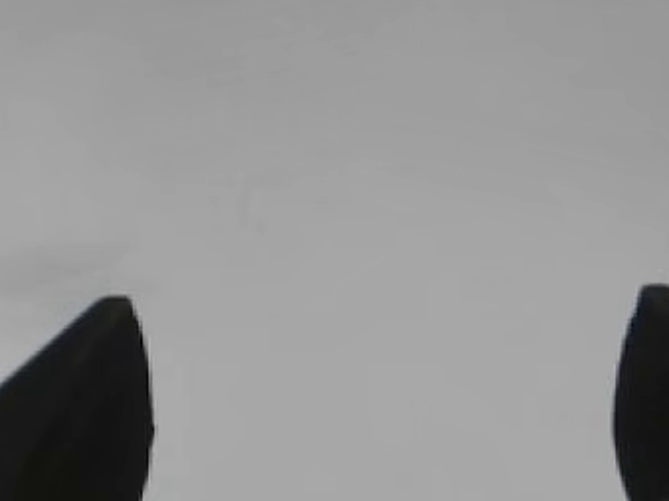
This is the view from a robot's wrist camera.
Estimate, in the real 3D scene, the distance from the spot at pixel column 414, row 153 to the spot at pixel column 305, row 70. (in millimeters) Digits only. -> 58
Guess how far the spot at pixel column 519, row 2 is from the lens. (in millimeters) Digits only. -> 416
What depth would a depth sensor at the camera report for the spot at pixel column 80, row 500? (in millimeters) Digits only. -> 99
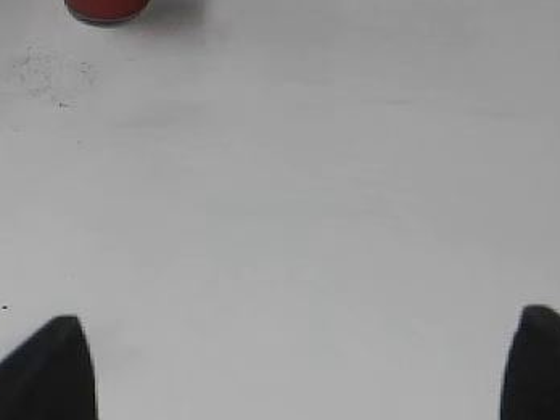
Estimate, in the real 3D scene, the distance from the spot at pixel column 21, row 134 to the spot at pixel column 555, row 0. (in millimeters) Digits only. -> 346
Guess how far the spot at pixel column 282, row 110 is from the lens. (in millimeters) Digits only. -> 442
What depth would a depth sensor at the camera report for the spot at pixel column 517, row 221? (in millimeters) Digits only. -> 394
